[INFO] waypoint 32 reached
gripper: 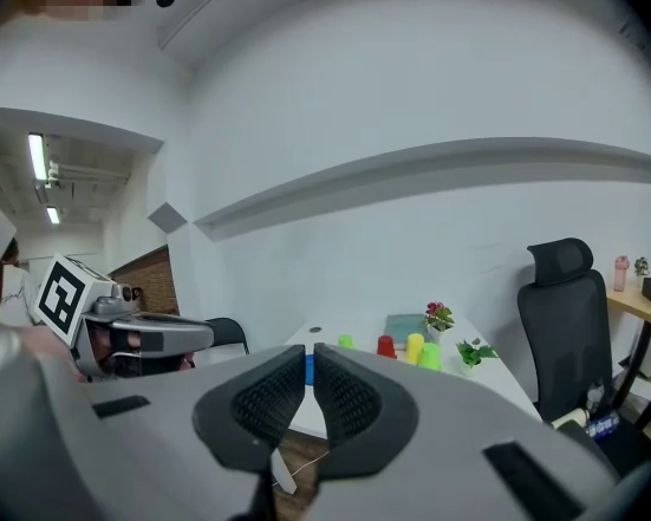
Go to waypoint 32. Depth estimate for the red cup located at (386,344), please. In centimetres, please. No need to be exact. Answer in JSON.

{"answer_cm": 53}

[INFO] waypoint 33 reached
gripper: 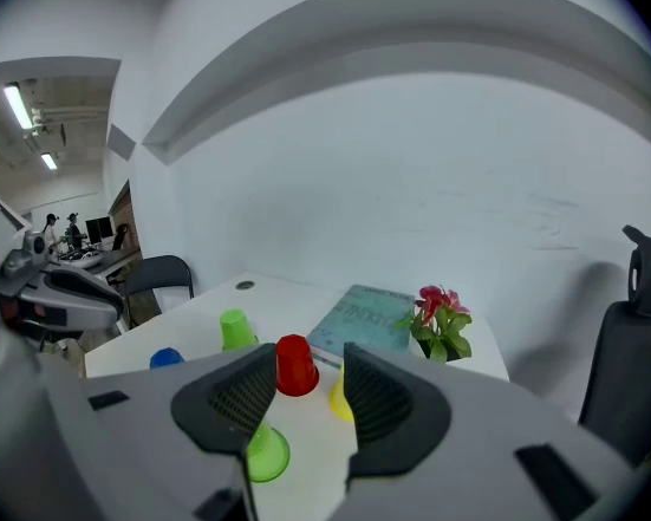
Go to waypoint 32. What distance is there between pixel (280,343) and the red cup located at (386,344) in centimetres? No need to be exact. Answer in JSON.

{"answer_cm": 77}

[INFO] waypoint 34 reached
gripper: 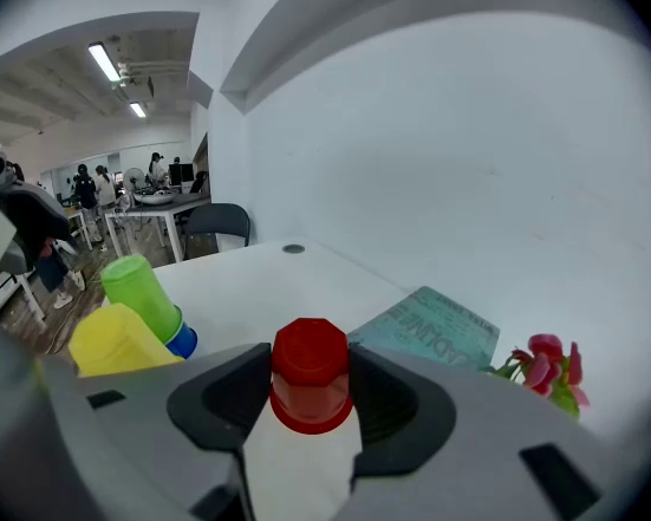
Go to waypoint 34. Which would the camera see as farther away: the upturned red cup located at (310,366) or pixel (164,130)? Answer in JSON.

{"answer": "pixel (164,130)"}

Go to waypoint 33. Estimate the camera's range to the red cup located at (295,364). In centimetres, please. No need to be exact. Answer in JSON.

{"answer_cm": 22}

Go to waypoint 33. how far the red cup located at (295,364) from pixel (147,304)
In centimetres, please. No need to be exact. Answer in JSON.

{"answer_cm": 253}

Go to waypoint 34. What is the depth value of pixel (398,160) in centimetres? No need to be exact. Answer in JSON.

{"answer_cm": 32}

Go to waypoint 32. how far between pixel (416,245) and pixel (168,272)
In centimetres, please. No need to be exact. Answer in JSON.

{"answer_cm": 226}

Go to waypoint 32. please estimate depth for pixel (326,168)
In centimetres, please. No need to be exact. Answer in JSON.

{"answer_cm": 68}

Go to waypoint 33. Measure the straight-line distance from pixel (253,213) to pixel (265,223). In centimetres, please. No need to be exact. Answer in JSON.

{"answer_cm": 6}

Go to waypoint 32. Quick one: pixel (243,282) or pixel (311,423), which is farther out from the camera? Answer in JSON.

{"answer": "pixel (243,282)"}

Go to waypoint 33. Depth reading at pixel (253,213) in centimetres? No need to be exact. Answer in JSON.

{"answer_cm": 58}

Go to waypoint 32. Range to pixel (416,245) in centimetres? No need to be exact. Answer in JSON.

{"answer_cm": 76}

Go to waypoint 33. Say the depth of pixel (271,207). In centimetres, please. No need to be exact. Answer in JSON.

{"answer_cm": 54}

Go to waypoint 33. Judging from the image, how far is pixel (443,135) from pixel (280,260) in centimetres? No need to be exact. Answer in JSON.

{"answer_cm": 57}

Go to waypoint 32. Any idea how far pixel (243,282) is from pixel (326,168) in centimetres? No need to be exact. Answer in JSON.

{"answer_cm": 87}

